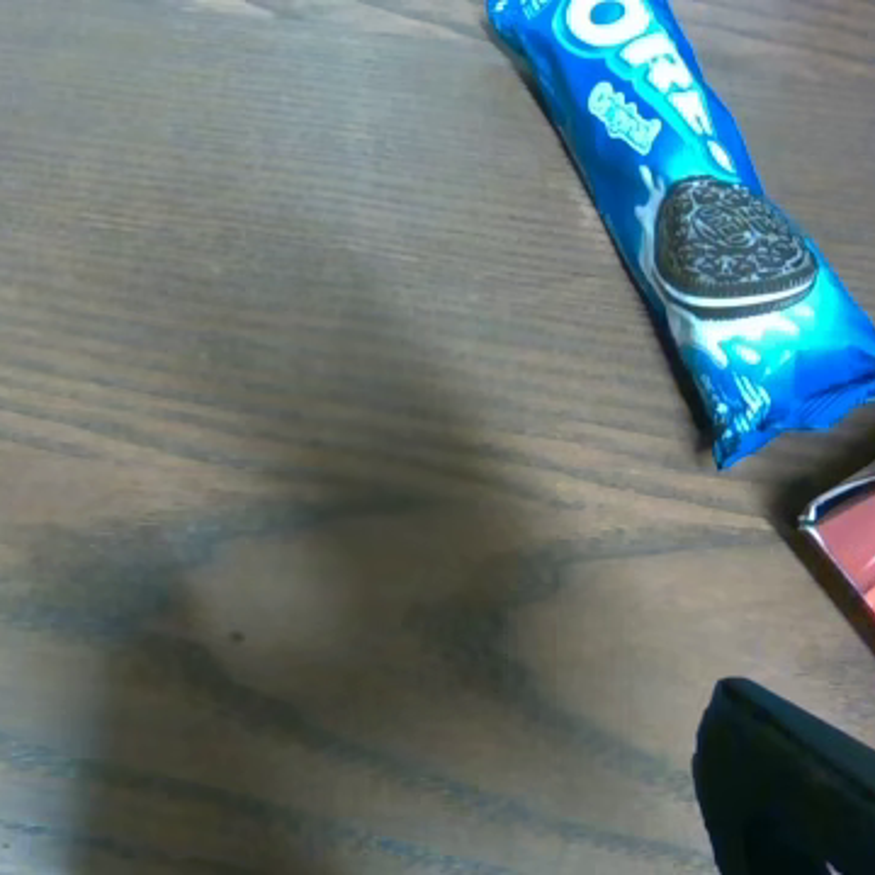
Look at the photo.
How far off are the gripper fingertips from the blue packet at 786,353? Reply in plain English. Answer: Estimated at 6.5 inches.
